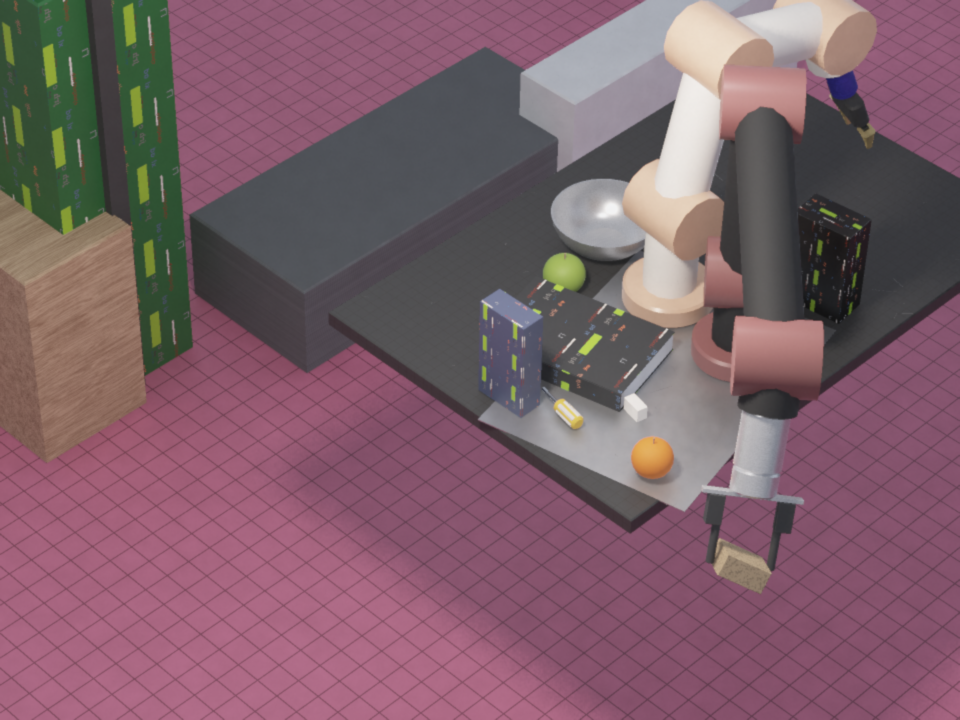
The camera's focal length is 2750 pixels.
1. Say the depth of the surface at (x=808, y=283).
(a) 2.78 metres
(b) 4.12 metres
b
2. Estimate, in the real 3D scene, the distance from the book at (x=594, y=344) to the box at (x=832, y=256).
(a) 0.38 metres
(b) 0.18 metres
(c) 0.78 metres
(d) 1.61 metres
a
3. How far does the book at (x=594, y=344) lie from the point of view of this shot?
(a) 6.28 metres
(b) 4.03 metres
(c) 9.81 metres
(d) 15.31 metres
b
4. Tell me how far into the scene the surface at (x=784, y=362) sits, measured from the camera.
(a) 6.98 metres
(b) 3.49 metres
b
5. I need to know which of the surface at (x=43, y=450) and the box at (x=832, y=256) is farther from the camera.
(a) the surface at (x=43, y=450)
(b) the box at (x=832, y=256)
a
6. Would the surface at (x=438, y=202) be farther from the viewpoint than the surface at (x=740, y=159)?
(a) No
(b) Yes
b
